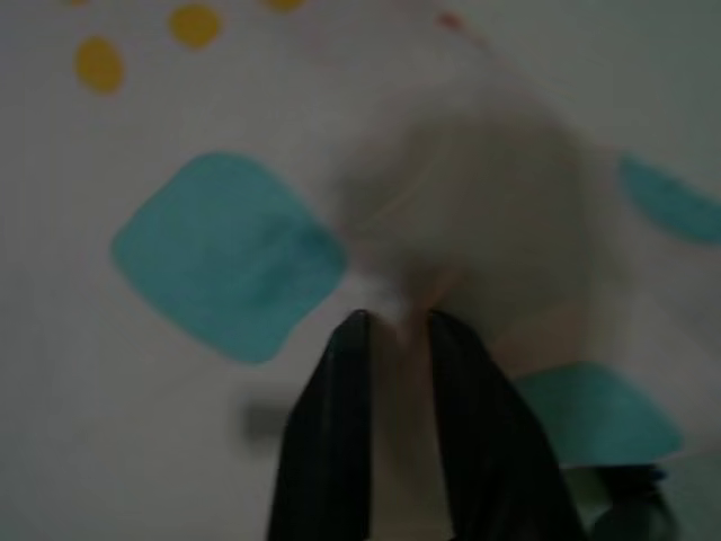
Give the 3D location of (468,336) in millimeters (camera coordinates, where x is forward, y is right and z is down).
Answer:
(89, 21, 14)

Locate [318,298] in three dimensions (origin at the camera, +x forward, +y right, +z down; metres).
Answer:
(0.109, -0.010, 0.008)

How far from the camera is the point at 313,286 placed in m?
0.108

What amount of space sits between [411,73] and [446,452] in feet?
0.256

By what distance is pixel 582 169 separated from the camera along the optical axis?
0.330 feet

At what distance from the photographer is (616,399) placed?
9.7 cm

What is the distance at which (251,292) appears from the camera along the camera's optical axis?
0.348 ft

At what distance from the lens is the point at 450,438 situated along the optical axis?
80mm

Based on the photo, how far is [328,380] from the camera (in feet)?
0.258

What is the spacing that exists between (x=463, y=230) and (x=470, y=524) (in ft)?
0.185

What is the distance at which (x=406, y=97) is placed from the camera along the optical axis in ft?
0.331

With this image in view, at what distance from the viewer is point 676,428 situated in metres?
0.099

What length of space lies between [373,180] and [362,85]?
0.069 ft

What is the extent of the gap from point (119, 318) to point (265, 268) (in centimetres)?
3.7

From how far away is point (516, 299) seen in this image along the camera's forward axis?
10.0 cm

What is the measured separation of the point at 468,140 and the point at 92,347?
9.8cm

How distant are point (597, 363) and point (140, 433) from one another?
0.340ft

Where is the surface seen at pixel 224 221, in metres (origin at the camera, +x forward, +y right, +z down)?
(0.104, -0.031, -0.010)
